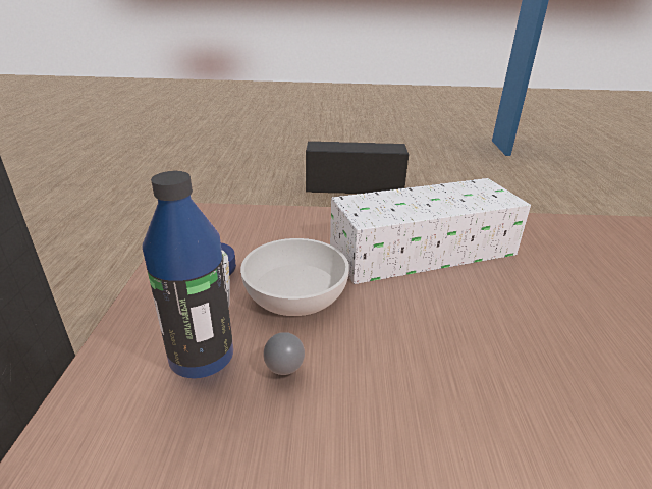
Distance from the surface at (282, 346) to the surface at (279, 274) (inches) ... 6.7
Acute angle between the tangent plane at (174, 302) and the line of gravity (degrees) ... 0
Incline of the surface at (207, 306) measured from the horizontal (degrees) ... 90
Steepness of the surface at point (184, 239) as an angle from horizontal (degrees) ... 63
